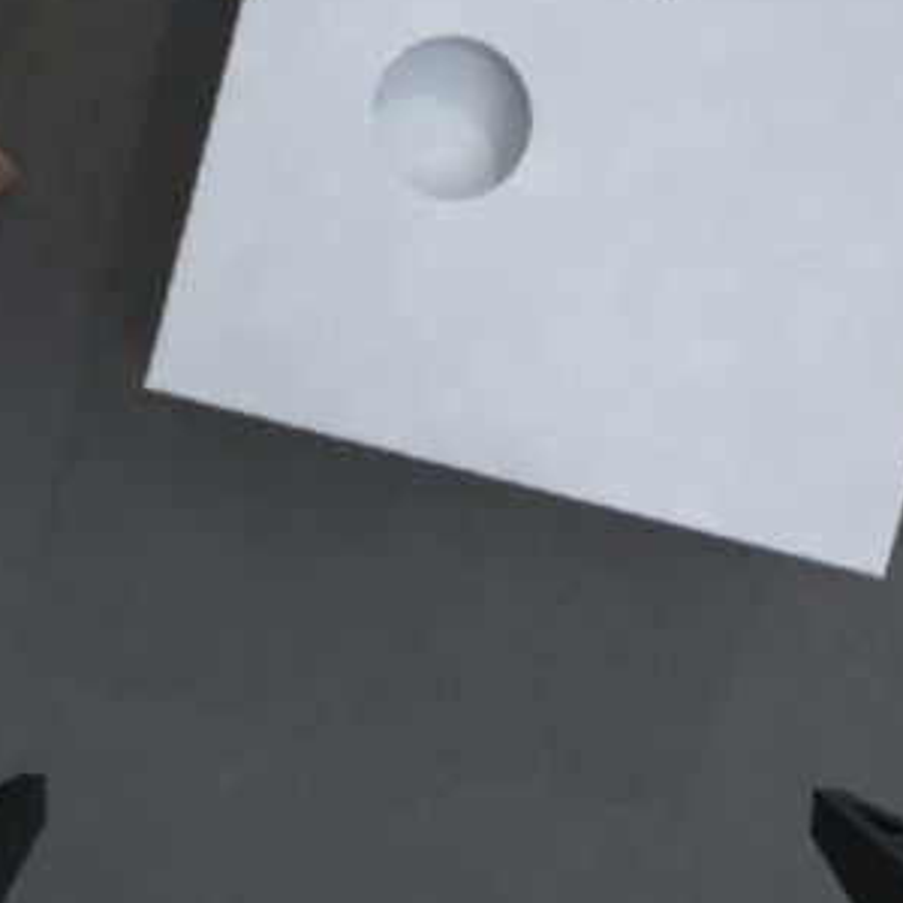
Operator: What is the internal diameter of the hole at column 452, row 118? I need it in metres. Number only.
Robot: 0.025
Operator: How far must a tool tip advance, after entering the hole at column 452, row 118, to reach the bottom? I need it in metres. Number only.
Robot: 0.006
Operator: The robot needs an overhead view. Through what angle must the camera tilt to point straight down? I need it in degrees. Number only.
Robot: 10
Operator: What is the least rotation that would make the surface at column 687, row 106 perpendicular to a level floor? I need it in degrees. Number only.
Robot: 90
